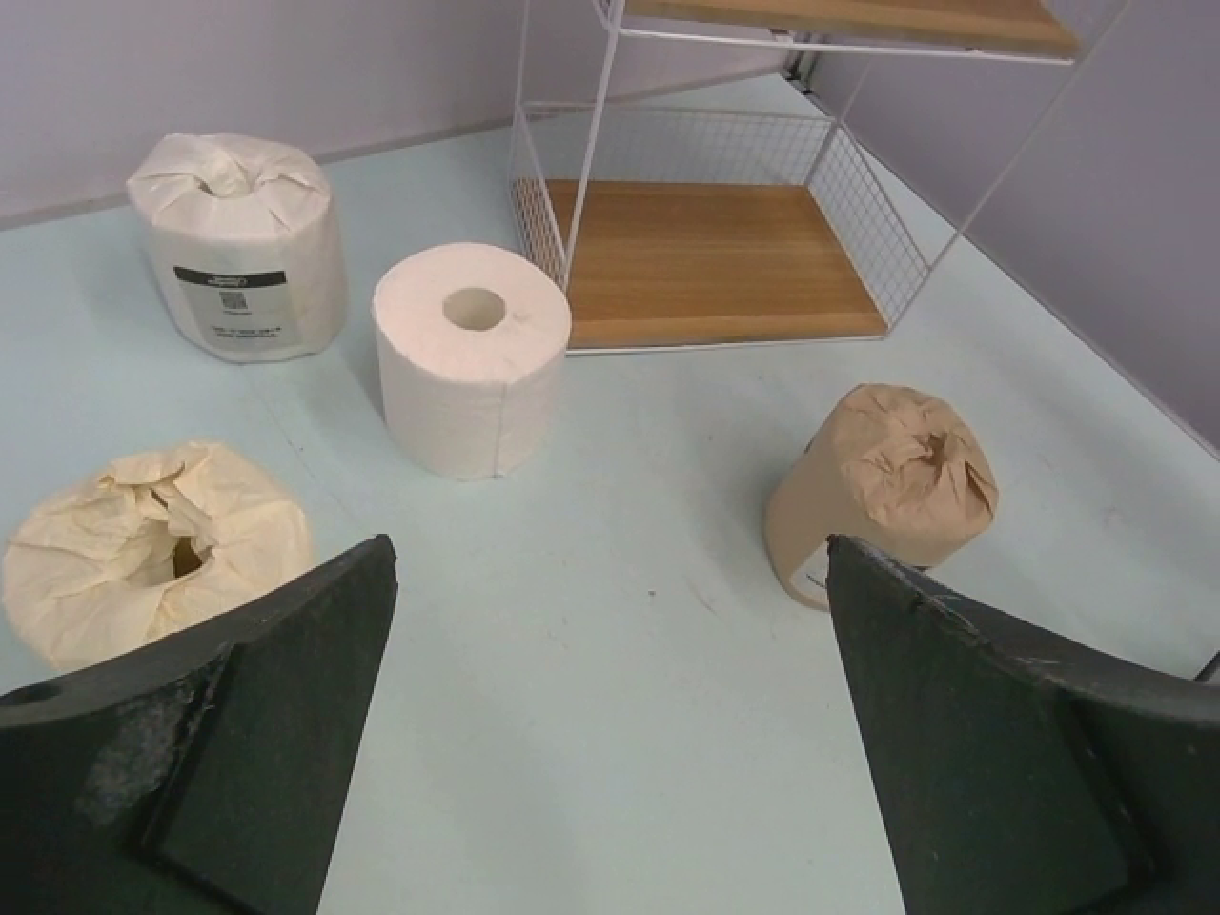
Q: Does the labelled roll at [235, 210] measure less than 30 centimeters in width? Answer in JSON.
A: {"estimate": true}
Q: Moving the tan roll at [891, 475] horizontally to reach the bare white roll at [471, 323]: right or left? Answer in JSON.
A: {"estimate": "left"}
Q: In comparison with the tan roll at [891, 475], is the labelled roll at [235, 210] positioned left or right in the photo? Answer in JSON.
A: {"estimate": "left"}
